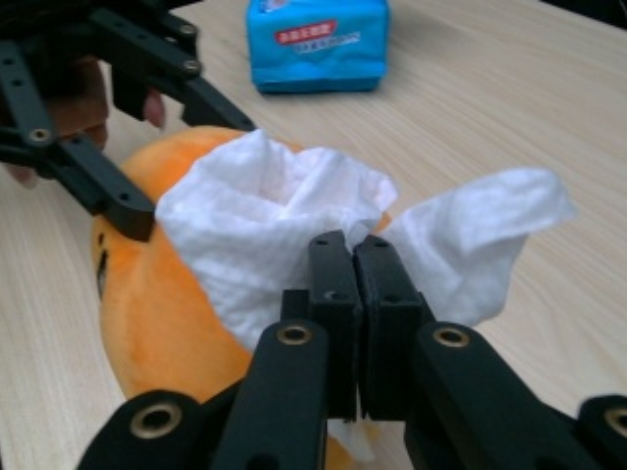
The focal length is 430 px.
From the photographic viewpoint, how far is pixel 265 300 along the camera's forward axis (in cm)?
10.1

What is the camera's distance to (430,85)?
37.4 cm

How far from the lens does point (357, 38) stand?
0.33 m

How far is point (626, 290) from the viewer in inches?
9.13

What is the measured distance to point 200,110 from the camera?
0.587 feet

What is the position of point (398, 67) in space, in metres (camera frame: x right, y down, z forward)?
(0.079, -0.156, 0.396)

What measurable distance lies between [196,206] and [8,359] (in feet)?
0.59

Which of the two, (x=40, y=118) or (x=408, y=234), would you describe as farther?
(x=40, y=118)

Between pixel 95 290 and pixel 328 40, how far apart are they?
0.25 metres

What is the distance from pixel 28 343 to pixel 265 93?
260 mm

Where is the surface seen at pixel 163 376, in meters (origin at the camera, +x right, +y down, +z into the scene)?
(-0.039, 0.037, 0.111)

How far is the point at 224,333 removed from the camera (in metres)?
0.11

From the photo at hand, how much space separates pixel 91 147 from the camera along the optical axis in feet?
0.48

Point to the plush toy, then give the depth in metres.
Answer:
[153,294], 0.121 metres

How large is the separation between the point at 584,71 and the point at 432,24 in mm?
158

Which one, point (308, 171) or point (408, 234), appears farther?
point (308, 171)

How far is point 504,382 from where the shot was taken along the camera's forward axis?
58 mm

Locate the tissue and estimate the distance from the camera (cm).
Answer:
(263, 226), 10.0 cm
